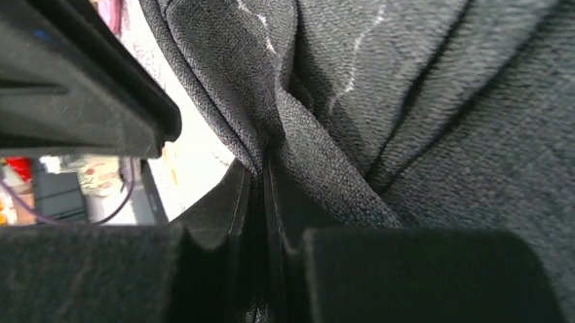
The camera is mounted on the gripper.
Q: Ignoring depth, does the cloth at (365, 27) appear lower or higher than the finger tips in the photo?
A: higher
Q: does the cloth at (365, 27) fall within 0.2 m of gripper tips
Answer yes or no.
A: yes
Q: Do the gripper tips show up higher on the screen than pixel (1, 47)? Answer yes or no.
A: no
